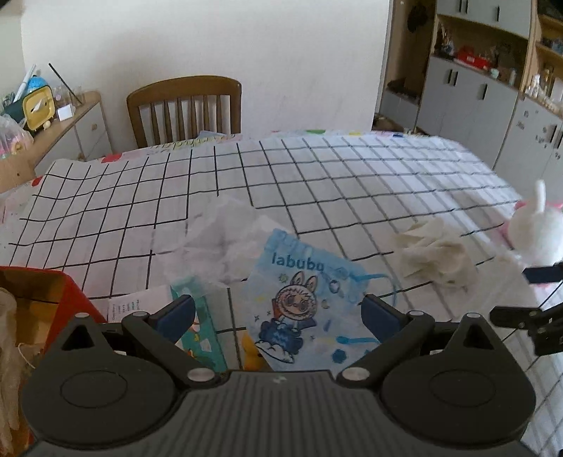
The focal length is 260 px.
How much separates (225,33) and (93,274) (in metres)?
0.980

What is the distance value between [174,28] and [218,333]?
1.043 m

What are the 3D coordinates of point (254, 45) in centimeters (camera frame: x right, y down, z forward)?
(-9.7, -74.5, 84.2)

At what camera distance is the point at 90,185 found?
32.8cm

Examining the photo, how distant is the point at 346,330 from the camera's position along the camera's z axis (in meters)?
0.172

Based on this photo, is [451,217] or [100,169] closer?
[451,217]

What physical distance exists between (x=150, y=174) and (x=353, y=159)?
31.1cm

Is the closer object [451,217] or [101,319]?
[101,319]

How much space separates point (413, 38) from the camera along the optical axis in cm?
198.3

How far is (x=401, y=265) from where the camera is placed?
0.233m

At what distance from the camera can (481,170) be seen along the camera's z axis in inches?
16.87

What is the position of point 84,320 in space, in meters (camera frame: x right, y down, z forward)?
(-0.073, 0.032, 0.075)

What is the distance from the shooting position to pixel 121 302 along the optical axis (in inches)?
7.06

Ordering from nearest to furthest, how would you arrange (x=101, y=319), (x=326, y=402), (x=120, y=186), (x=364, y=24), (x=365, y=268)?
(x=326, y=402) → (x=101, y=319) → (x=365, y=268) → (x=120, y=186) → (x=364, y=24)

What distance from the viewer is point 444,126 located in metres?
1.882

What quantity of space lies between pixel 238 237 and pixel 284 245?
8.0 cm

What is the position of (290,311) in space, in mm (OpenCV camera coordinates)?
(7, 50, 167)

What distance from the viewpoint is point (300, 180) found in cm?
34.4

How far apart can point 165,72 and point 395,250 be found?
1.017m

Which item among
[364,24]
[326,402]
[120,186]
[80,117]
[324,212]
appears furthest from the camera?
[364,24]

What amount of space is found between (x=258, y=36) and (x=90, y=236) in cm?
97.1

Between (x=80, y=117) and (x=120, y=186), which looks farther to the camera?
(x=80, y=117)

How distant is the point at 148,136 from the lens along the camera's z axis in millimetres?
923
